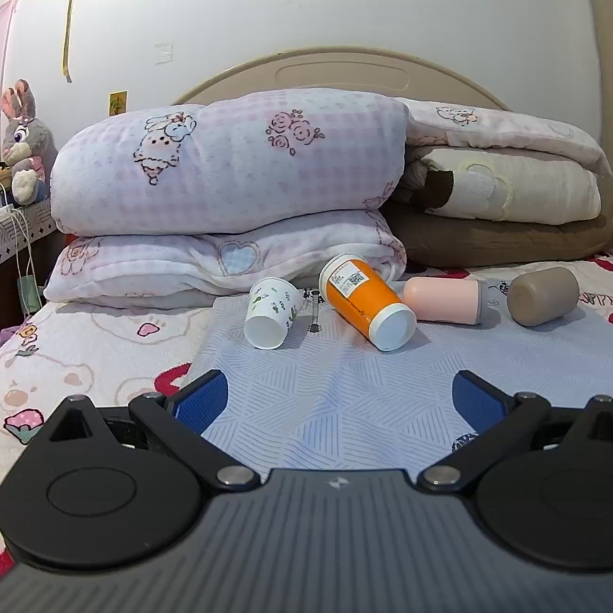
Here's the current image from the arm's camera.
- Supposing the image were spun a quarter turn four times, would the orange cup at (351, 286) lie to the right or left of the pink cup at (453, 301)?
[A] left
[B] right
- A
- A tight bounding box around the orange cup at (351, 286) must grow to also include the pink cup at (453, 301). Which side edge has to be pushed outward, the right or left one?
[A] left
[B] right
- B
